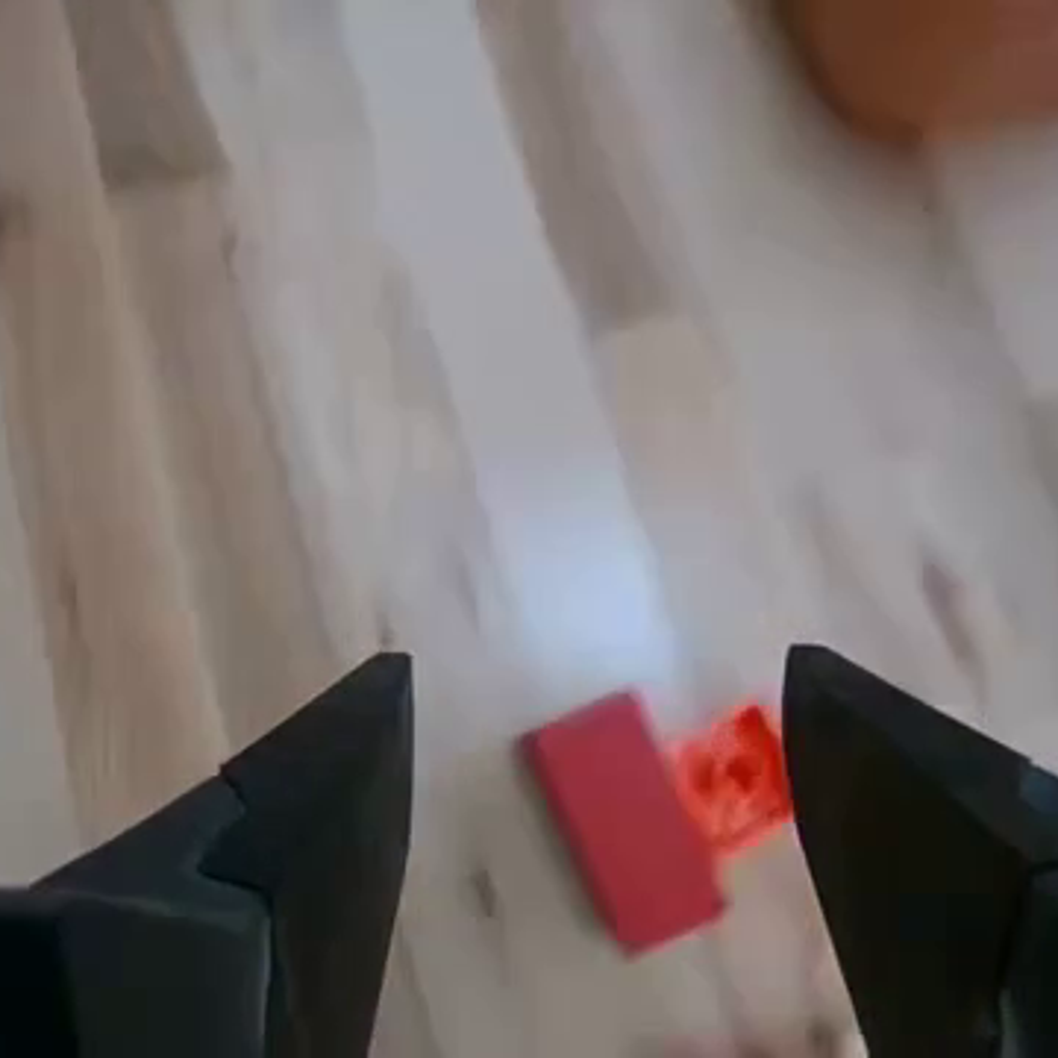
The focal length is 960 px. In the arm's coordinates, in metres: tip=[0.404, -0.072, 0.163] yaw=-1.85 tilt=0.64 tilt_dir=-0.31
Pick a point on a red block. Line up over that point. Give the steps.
Red block: pixel (624, 824)
Going straight down, the gripper lands at: (521, 767)
Error right in the image ≈ 0.024 m
Error up in the image ≈ -0.015 m
Image right, in the arm's axes = (cos(yaw), sin(yaw)) = (cos(-1.85), sin(-1.85)) = (-0.276, -0.961)
Image up, in the arm's axes = (-sin(yaw), cos(yaw)) = (0.961, -0.276)
Move = error right × image right + error up × image up = 0.024 × (-0.276, -0.961) + (-0.015) × (0.961, -0.276) = (-0.021, -0.019) m
Target = tip + move = (0.404, -0.072) + (-0.021, -0.019) = (0.383, -0.091) m
Length of the move = √((-0.021)² + (-0.019)²) = 0.028 m
Lined up already (within 0.02 m)? 0.028 ≥ 0.02, so no
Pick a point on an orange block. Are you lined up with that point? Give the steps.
Orange block: pixel (739, 771)
Going straight down, the gripper lands at: (521, 767)
Error right in the image ≈ 0.057 m
Error up in the image ≈ -0.001 m
Image right, in the arm's axes = (cos(yaw), sin(yaw)) = (cos(-1.85), sin(-1.85)) = (-0.276, -0.961)
Image up, in the arm's axes = (-sin(yaw), cos(yaw)) = (0.961, -0.276)
Move = error right × image right + error up × image up = 0.057 × (-0.276, -0.961) + (-0.001) × (0.961, -0.276) = (-0.017, -0.055) m
Target = tip + move = (0.404, -0.072) + (-0.017, -0.055) = (0.387, -0.127) m
Length of the move = √((-0.017)² + (-0.055)²) = 0.058 m
Lined up (within 0.02 m)? 0.058 ≥ 0.02, so no
